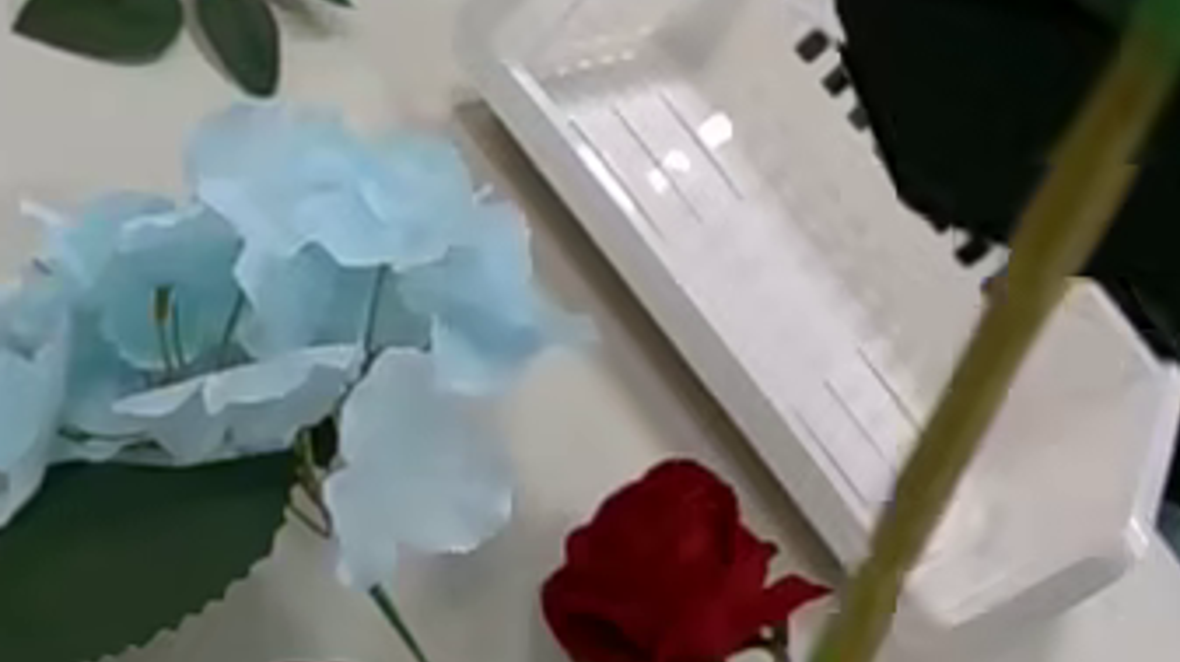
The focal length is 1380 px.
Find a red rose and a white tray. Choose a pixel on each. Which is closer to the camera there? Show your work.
Red rose: pixel (667, 579), depth ≈ 44.0 cm
White tray: pixel (688, 82), depth ≈ 80.2 cm
Compare the depths: 44.0 < 80.2
Answer: red rose
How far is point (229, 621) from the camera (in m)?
0.385
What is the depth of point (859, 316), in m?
0.781
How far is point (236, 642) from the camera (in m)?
0.384
